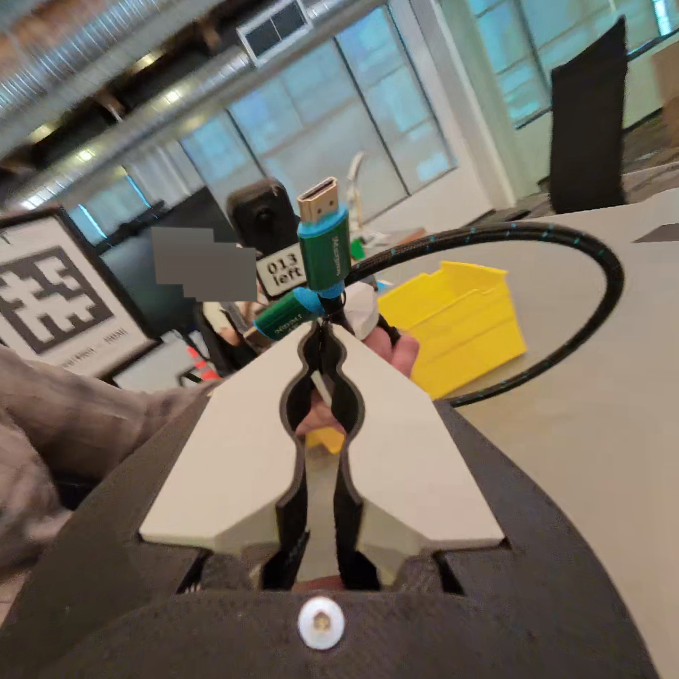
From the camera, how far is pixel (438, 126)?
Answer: I'd say 5.111 meters.
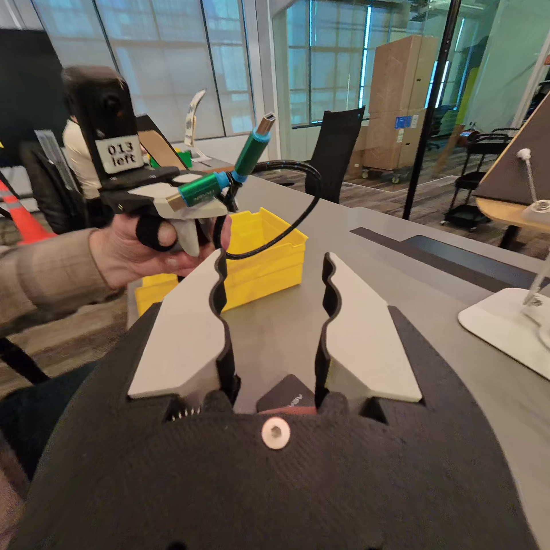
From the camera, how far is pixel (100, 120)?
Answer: I'd say 0.198 meters.
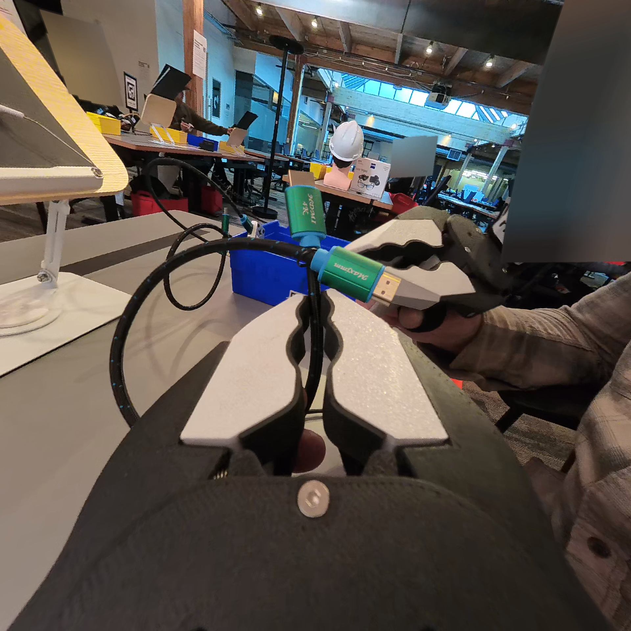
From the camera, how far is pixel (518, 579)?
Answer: I'd say 0.040 meters.
